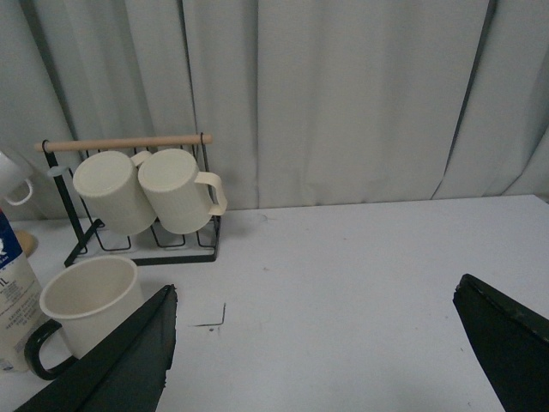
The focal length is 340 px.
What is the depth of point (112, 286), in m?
0.395
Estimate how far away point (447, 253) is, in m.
0.517
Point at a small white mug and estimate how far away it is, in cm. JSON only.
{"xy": [105, 182], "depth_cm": 40.6}
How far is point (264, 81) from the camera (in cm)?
48.7
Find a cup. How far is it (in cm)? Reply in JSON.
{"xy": [96, 293], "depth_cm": 39.2}
